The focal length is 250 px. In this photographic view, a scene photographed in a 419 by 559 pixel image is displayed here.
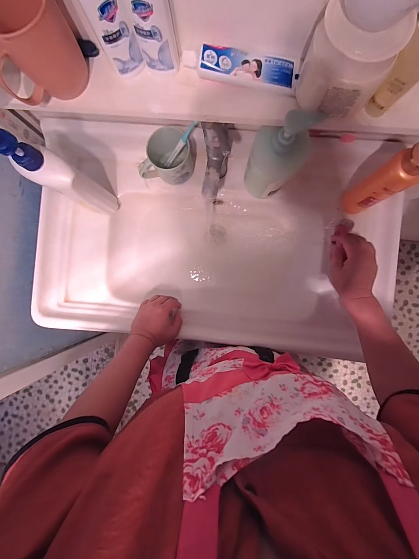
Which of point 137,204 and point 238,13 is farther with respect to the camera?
point 137,204

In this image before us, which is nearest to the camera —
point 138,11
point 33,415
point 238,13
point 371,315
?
point 138,11

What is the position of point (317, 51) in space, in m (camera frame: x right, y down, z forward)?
(0.116, -0.245, 0.264)

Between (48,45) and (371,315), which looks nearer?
(48,45)

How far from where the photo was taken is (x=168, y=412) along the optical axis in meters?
0.262

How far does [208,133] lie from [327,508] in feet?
1.632

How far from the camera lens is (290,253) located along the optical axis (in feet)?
2.105

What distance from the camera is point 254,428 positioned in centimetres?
21.9

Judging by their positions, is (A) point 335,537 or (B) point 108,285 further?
(B) point 108,285

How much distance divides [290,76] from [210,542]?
19.32 inches

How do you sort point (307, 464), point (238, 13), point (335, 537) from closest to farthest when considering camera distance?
point (335, 537), point (307, 464), point (238, 13)

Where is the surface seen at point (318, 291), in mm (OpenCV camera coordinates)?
(258, 28, 583)

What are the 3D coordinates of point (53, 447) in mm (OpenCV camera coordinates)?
(-164, 178, 259)

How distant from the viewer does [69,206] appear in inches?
23.49

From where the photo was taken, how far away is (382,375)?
15.77 inches

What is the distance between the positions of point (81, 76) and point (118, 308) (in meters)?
0.438

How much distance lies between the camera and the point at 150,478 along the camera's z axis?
0.654ft

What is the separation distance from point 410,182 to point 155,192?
0.495 metres

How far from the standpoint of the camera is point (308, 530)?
0.564ft

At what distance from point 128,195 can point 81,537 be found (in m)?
0.614

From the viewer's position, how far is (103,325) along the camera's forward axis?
567mm

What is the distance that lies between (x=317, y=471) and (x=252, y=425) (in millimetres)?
60

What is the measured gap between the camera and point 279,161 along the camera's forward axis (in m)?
0.388
